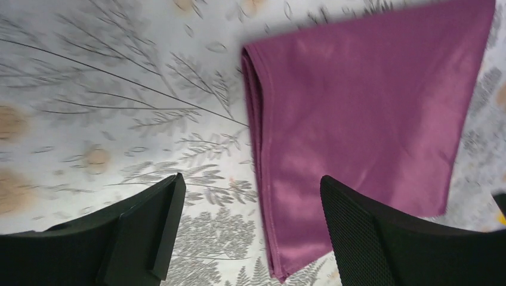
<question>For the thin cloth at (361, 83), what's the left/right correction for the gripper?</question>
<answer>Right by 91 mm</answer>
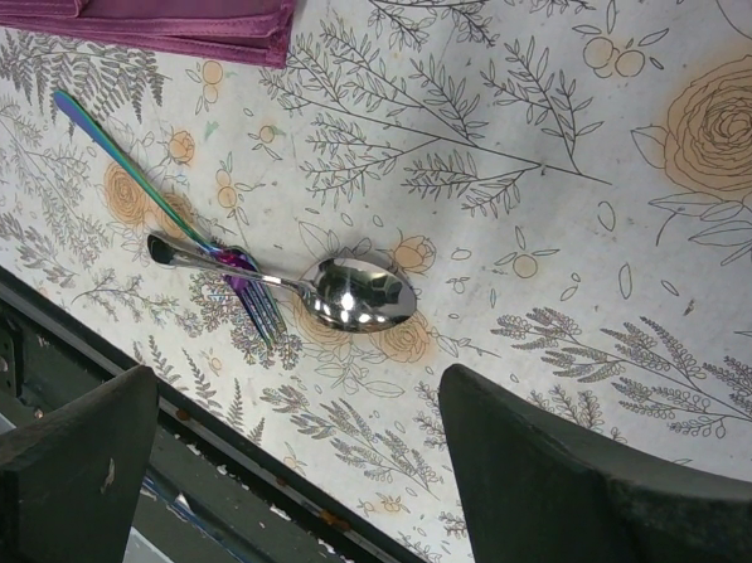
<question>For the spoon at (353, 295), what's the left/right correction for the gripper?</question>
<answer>Right by 25 mm</answer>
